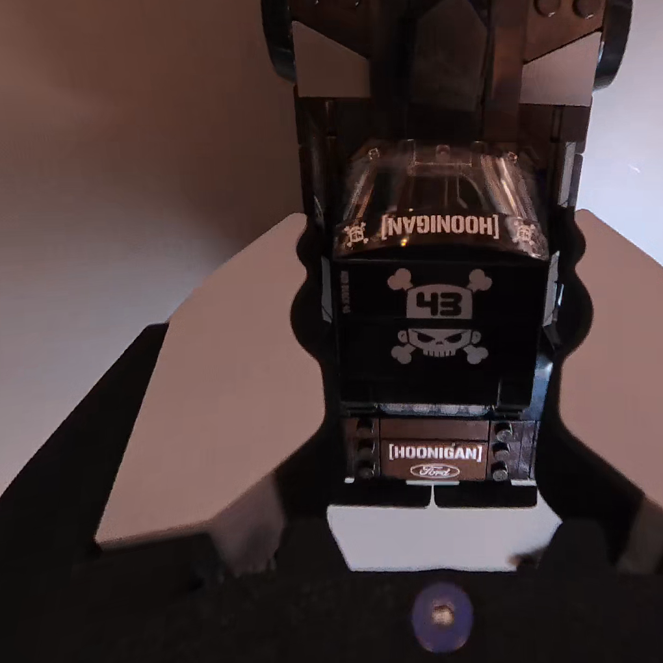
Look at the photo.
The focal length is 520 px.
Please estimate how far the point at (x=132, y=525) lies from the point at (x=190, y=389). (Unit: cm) 2.1 cm
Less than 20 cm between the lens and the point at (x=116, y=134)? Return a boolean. true
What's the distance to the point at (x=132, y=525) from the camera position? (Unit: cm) 7.2 cm
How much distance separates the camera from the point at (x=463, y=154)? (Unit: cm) 10.9 cm
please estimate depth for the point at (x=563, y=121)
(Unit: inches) 4.0 in
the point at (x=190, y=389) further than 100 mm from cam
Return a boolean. false
